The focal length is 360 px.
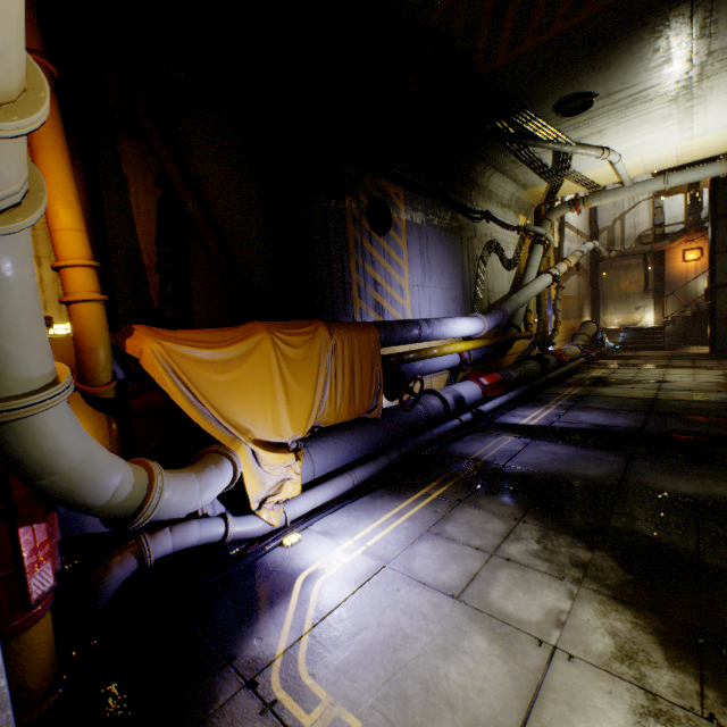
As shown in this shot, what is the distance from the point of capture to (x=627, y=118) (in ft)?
30.6

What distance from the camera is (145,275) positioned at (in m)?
4.66

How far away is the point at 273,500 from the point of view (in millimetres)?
4172

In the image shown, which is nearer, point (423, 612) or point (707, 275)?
point (423, 612)

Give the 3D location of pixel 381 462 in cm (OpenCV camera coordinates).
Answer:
(27, 152, 555)

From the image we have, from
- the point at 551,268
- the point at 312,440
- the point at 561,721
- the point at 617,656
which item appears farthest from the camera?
the point at 551,268

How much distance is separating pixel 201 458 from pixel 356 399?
9.30 ft

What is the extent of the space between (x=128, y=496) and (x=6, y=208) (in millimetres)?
1790

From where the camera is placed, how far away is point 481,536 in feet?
12.8

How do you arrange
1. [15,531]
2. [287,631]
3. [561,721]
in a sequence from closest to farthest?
1. [561,721]
2. [15,531]
3. [287,631]

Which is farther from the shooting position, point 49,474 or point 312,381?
point 312,381

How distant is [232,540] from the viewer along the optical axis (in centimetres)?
377

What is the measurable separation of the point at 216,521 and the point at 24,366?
254cm

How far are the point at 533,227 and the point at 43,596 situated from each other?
16.6 meters

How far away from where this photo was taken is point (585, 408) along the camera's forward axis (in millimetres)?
8789

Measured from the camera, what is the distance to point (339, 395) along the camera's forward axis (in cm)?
557

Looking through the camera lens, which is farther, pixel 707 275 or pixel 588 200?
pixel 707 275

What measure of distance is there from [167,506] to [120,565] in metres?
0.97

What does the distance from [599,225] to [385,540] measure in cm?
2794

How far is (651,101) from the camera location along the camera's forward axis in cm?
865

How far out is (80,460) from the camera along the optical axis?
6.65 feet

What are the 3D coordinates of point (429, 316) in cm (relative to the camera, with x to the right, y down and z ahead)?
(177, -126, 970)

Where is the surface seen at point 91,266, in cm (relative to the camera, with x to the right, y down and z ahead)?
(-218, -78, 291)
